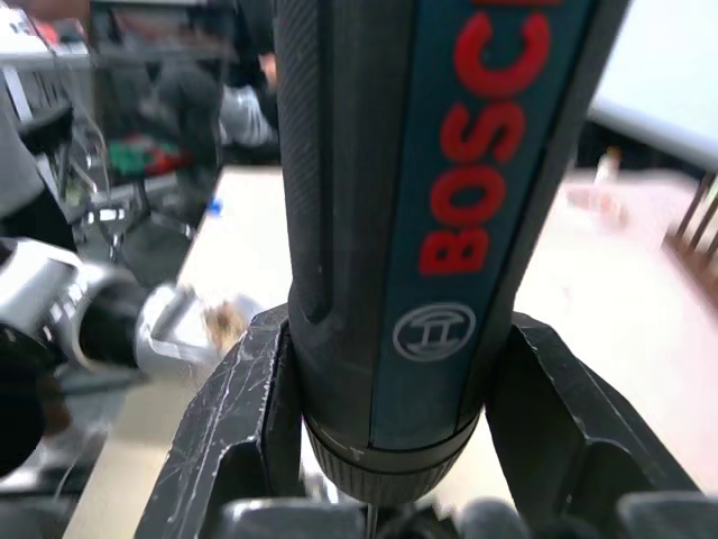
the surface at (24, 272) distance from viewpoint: 10.6 inches.
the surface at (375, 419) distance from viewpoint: 2.8 inches.
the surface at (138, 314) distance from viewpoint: 10.5 inches.
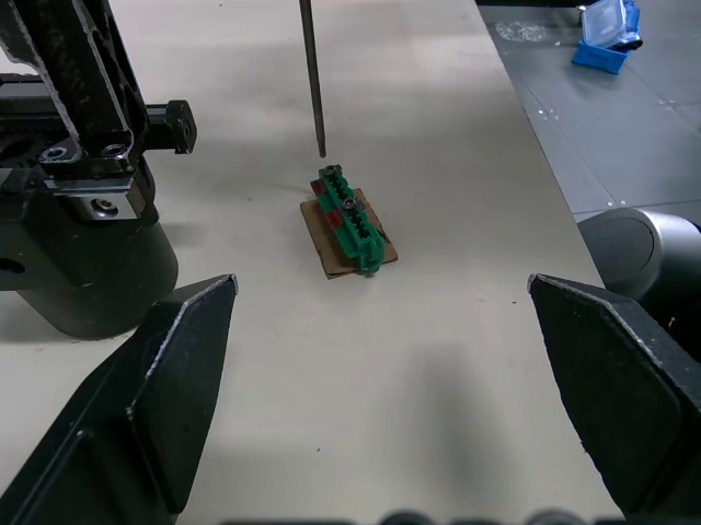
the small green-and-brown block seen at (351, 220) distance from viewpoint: 6.2 inches.
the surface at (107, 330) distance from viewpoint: 5.5 inches.
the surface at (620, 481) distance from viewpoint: 2.8 inches.
